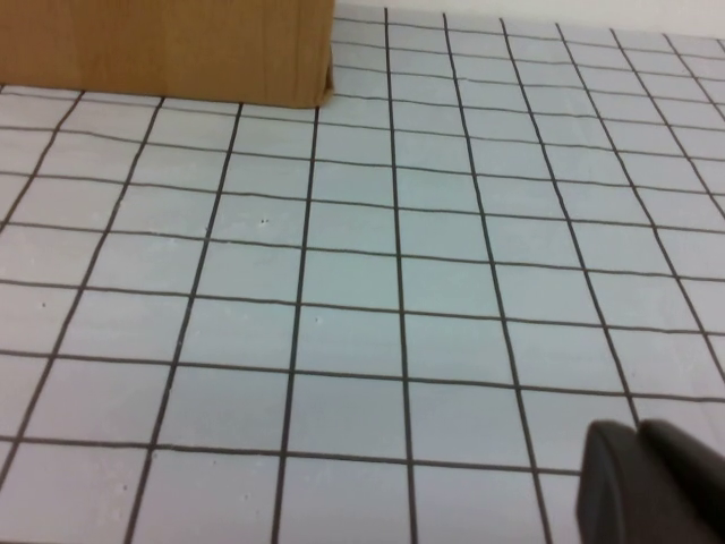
* **distance camera to the spot at pixel [227, 17]:** 14.8 in
* **the spot at pixel [169, 496] ↔ the spot at pixel [105, 22] distance:** 10.6 in
* **farther target (the spot at pixel [462, 469], the spot at pixel [105, 22]):** The spot at pixel [105, 22]
* **estimated depth of the spot at pixel [60, 511]:** 8.9 in
